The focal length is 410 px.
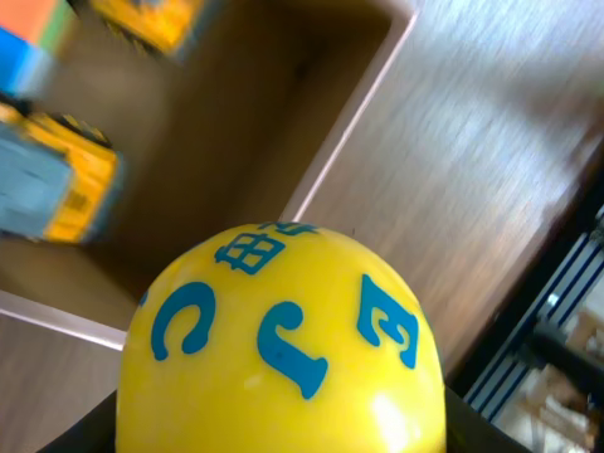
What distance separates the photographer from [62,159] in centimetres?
17.5

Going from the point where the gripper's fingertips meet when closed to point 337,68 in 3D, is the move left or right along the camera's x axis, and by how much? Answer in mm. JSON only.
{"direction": "right", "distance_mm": 24}

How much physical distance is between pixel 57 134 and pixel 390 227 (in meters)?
0.231

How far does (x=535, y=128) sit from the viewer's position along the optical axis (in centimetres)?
33.7

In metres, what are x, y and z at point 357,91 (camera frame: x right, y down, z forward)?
(0.024, -0.059, 0.179)

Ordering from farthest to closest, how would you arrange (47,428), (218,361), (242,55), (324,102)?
(47,428), (242,55), (324,102), (218,361)

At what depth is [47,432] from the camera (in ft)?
0.906

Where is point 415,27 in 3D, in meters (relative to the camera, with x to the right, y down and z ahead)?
(0.076, -0.134, 0.276)

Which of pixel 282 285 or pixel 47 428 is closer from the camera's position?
pixel 282 285

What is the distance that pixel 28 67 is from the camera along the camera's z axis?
0.173 m

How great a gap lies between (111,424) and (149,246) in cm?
21.0

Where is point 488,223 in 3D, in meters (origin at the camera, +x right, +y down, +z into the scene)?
(0.158, -0.003, 0.351)

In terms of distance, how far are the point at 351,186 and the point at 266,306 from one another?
0.800ft

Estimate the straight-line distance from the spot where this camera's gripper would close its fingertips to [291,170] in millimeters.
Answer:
123

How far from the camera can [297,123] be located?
0.748 ft

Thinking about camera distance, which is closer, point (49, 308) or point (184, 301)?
point (184, 301)

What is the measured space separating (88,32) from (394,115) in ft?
0.647

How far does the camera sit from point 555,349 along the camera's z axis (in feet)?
1.210

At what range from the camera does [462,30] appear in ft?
0.945

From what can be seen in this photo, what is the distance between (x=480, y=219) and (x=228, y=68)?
0.237m

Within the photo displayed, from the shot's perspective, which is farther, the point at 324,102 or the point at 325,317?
the point at 324,102

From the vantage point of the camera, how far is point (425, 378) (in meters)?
0.064

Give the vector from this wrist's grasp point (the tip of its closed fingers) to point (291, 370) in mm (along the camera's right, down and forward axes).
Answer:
(4, -14, -40)

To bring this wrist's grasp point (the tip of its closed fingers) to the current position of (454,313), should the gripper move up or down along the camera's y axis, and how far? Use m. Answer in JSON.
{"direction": "down", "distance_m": 0.045}

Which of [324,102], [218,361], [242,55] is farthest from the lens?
[242,55]

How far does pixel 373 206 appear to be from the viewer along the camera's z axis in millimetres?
308

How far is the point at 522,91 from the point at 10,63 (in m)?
0.334
